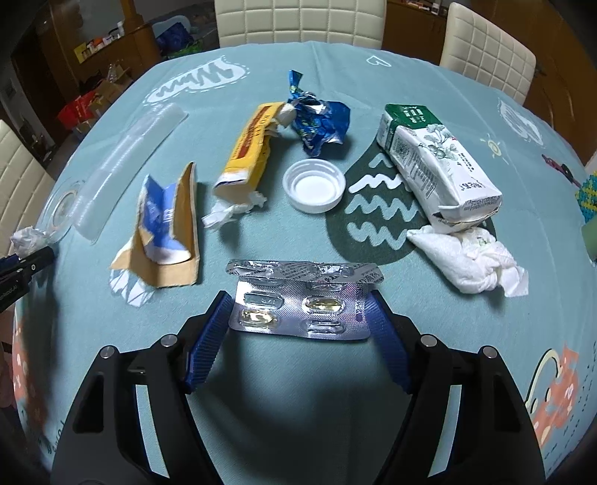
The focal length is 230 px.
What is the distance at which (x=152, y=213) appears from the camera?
0.418 feet

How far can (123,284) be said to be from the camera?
127mm

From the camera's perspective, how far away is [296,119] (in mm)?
164

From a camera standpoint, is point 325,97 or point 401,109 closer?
point 401,109

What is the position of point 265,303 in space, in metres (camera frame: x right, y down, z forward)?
(-0.017, 0.034, 0.119)

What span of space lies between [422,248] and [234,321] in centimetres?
11.9

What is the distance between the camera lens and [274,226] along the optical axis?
0.145 m

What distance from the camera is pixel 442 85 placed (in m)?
0.262

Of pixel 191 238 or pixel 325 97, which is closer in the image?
pixel 191 238

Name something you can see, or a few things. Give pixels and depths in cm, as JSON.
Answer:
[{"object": "yellow box", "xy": [248, 146], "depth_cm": 13.4}, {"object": "green-and-white carton", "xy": [433, 160], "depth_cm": 11.7}]

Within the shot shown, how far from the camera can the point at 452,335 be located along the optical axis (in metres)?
0.111

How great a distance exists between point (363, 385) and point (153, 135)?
26.9 cm

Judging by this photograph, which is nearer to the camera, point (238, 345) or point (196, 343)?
point (196, 343)

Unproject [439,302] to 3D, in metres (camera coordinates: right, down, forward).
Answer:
(0.089, 0.039, 0.121)

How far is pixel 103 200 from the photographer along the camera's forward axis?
147 millimetres

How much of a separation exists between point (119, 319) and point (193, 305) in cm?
6.3

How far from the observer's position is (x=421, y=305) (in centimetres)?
12.1

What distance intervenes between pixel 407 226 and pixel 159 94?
36.9 cm
